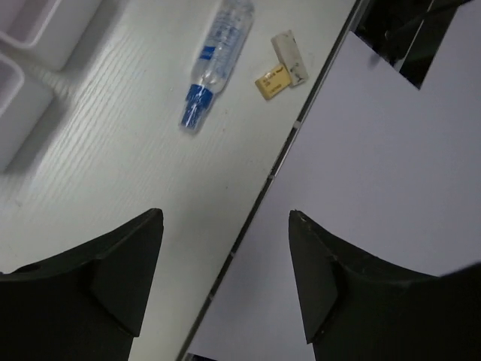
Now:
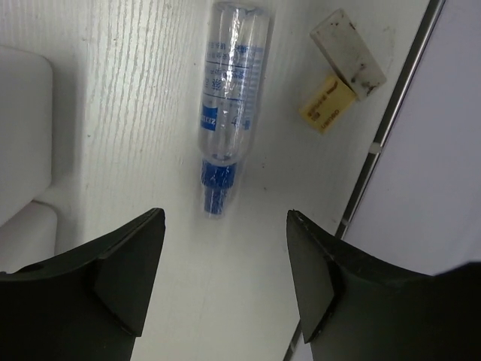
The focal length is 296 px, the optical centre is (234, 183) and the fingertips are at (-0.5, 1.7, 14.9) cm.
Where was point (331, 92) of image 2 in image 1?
[278, 72]
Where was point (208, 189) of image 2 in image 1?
[190, 104]
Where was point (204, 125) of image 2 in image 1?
[202, 57]
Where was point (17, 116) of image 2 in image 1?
out of view
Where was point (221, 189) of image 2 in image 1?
[198, 106]
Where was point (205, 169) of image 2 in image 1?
[192, 89]
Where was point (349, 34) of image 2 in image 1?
[292, 44]
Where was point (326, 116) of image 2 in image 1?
[273, 85]
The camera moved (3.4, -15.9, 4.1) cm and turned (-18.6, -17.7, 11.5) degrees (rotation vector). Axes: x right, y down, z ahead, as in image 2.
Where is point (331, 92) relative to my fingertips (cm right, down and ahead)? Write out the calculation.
Same point in image 1: (278, 72)
Lens distortion: small
Without the rotation = (278, 72) rotated by (18.6, 17.7, -11.5) degrees = (358, -99)
Disparity in y = -99 - 92 = -191 px
Pixels from centre = -99 - 183 = -282 px
Depth = (focal length × move down - pixels from centre × move ahead) / disparity = (296 × (-15.9) - (-282) × 4.1) / (-191) = (-4706.4 - (-1156.2)) / (-191) = -3550.2 / (-191) = 18.6 cm
Right of the camera = (x - centre x) × depth / focal length = (331 - 234) × 18.6 / 296 = 6.1 cm
Down from the camera = (y - centre y) × depth / focal length = (92 - 183) × 18.6 / 296 = -5.7 cm
Offset = (right, down, depth) - fingertips = (6.1, -5.7, 18.6) - (-0.5, 1.7, 14.9) = (6.6, -7.4, 3.7) cm
Between the fingers? no
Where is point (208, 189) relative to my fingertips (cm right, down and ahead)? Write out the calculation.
Same point in image 1: (190, 104)
Lens distortion: small
Without the rotation = (190, 104) rotated by (18.6, 17.7, -11.5) degrees = (255, -9)
Disparity in y = -9 - 189 = -198 px
Pixels from centre = -9 - 183 = -192 px
Depth = (focal length × move down - pixels from centre × move ahead) / disparity = (296 × (-15.9) - (-192) × 4.1) / (-198) = (-4706.4 - (-787.2)) / (-198) = -3919.2 / (-198) = 19.8 cm
Right of the camera = (x - centre x) × depth / focal length = (208 - 234) × 19.8 / 296 = -1.7 cm
Down from the camera = (y - centre y) × depth / focal length = (189 - 183) × 19.8 / 296 = 0.4 cm
Offset = (right, down, depth) - fingertips = (-1.7, 0.4, 19.8) - (-0.5, 1.7, 14.9) = (-1.2, -1.3, 4.9) cm
Between the fingers? no
